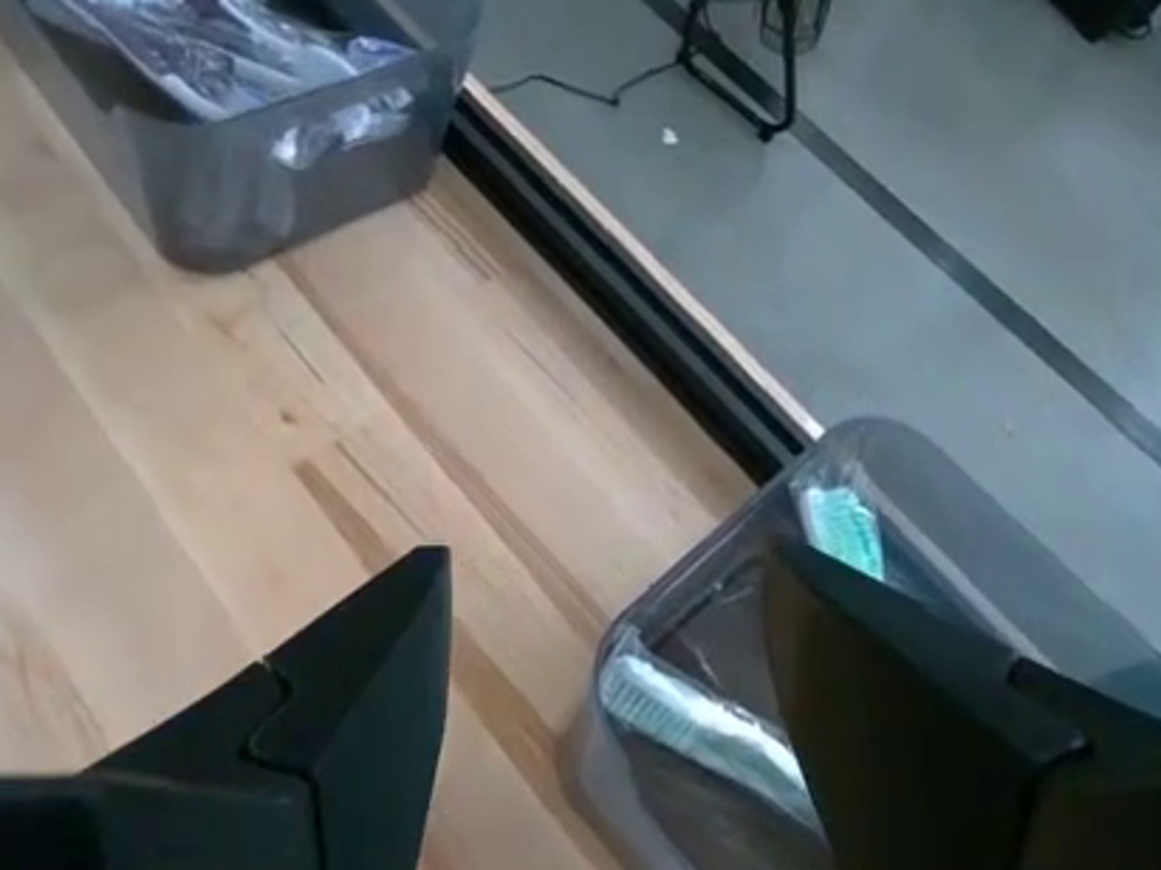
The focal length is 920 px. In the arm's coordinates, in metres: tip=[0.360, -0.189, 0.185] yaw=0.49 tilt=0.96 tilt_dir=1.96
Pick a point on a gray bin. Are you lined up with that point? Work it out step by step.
Gray bin: pixel (224, 207)
Spot straight below the gripper: (474, 848)
Gap right in the picture ≈ -0.103 m
Gap up in the picture ≈ 0.196 m
Picture right, in the arm's axes = (cos(yaw), sin(yaw)) = (cos(0.49), sin(0.49)) = (0.882, 0.471)
Picture up, in the arm's axes = (-sin(yaw), cos(yaw)) = (-0.471, 0.882)
Move = gap right · picture right + gap up · picture up = -0.103 · (0.882, 0.471) + 0.196 · (-0.471, 0.882) = (-0.183, 0.124) m
New position = tip + move = (0.360, -0.189) + (-0.183, 0.124) = (0.177, -0.065) m
Length of the move = √((-0.183)² + 0.124²) = 0.221 m
Lined up (within 0.02 m)? 0.221 ≥ 0.02, so no
